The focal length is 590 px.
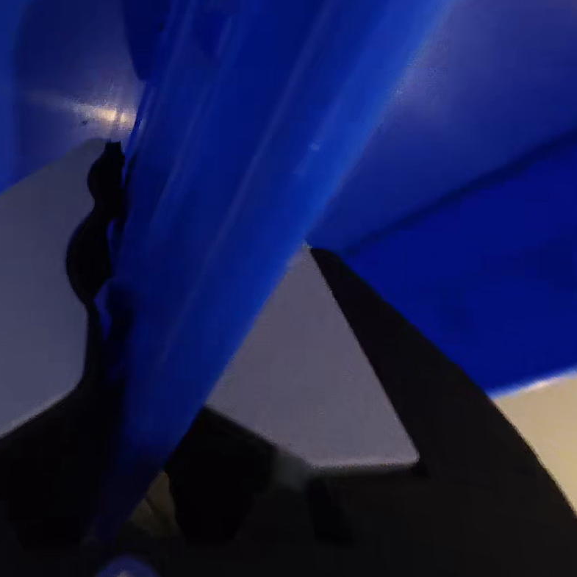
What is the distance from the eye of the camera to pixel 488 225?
32.2 cm

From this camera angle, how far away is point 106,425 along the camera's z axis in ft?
0.266

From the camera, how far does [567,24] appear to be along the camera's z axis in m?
0.265

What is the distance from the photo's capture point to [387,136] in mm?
308

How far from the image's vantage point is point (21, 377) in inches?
2.81

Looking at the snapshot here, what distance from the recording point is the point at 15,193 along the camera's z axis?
0.099 m

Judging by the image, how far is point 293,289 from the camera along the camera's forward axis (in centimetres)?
9.3
